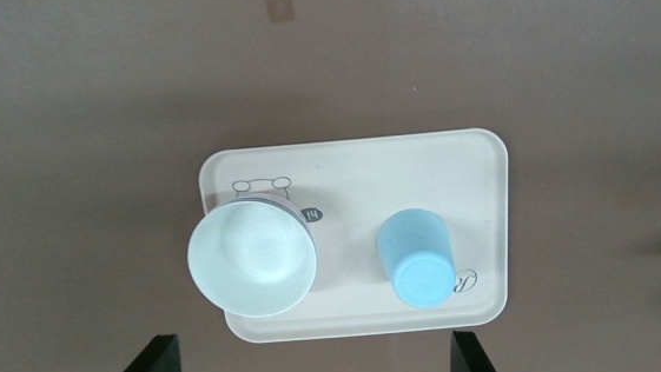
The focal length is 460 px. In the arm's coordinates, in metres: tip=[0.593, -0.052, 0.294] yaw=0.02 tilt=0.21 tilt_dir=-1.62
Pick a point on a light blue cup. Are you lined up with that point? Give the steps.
Light blue cup: at (415, 258)
Going straight down, the gripper lands at: (339, 142)
Error right in the picture ~ 0.065 m
Error up in the picture ~ -0.084 m
Picture right, in the arm's axes = (cos(yaw), sin(yaw)) = (cos(0.02), sin(0.02)) = (1.000, 0.020)
Picture up, in the arm's axes = (-sin(yaw), cos(yaw)) = (-0.020, 1.000)
Move = error right * picture right + error up * picture up = 0.065 * (1.000, 0.020) + (-0.084) * (-0.020, 1.000) = (0.067, -0.083) m
New position = tip + move = (0.593, -0.052) + (0.067, -0.083) = (0.660, -0.135) m
Distance to move = sqrt(0.067**2 + (-0.083)**2) = 0.107 m
Lined up (within 0.02 m)? 0.107 >= 0.02, so no
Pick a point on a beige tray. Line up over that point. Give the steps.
Beige tray: at (355, 164)
Going straight down, the gripper lands at: (339, 142)
Error right in the picture ~ 0.015 m
Error up in the picture ~ -0.022 m
Picture right, in the arm's axes = (cos(yaw), sin(yaw)) = (cos(0.02), sin(0.02)) = (1.000, 0.020)
Picture up, in the arm's axes = (-sin(yaw), cos(yaw)) = (-0.020, 1.000)
Move = error right * picture right + error up * picture up = 0.015 * (1.000, 0.020) + (-0.022) * (-0.020, 1.000) = (0.015, -0.022) m
New position = tip + move = (0.593, -0.052) + (0.015, -0.022) = (0.608, -0.074) m
Distance to move = sqrt(0.015**2 + (-0.022)**2) = 0.027 m
Lined up before moving (within 0.02 m)? 0.027 >= 0.02, so no
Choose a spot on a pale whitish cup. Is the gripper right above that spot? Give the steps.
Pale whitish cup: at (252, 258)
Going straight down, the gripper lands at: (339, 142)
Error right in the picture ~ -0.092 m
Error up in the picture ~ -0.116 m
Picture right, in the arm's axes = (cos(yaw), sin(yaw)) = (cos(0.02), sin(0.02)) = (1.000, 0.020)
Picture up, in the arm's axes = (-sin(yaw), cos(yaw)) = (-0.020, 1.000)
Move = error right * picture right + error up * picture up = -0.092 * (1.000, 0.020) + (-0.116) * (-0.020, 1.000) = (-0.090, -0.118) m
New position = tip + move = (0.593, -0.052) + (-0.090, -0.118) = (0.503, -0.170) m
Distance to move = sqrt((-0.090)**2 + (-0.118)**2) = 0.148 m
Lined up (within 0.02 m)? 0.148 >= 0.02, so no
